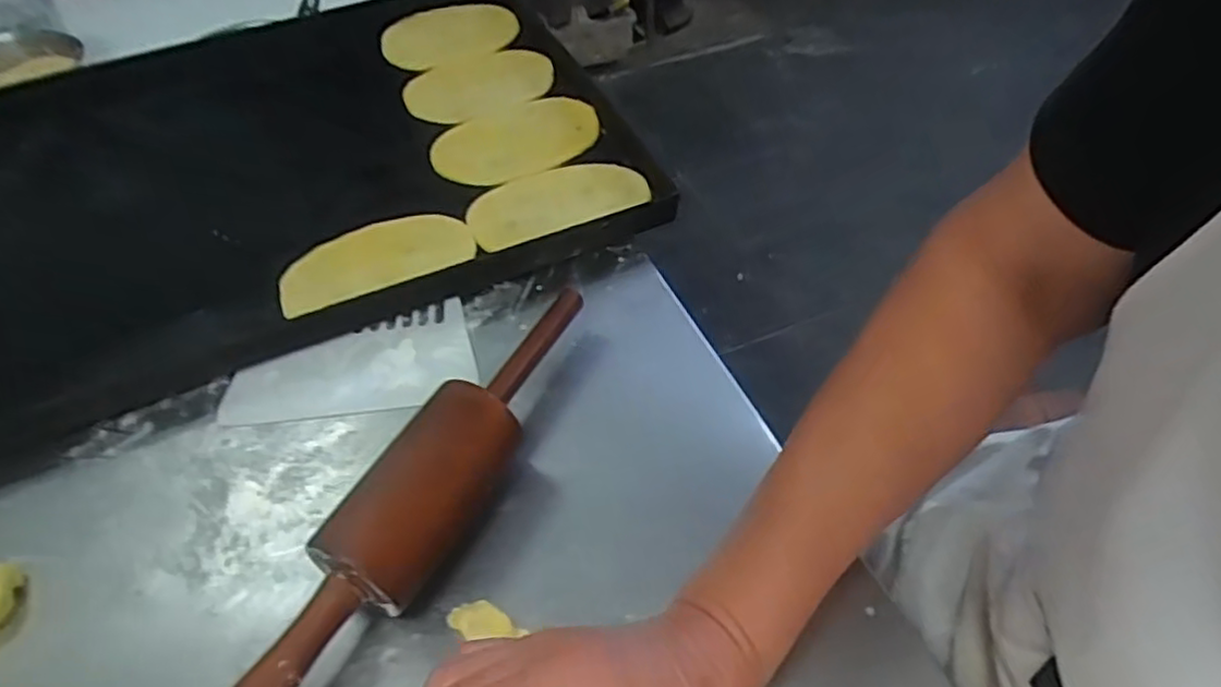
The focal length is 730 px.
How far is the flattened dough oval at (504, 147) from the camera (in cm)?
62.8
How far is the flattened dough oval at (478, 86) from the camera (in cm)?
68.2
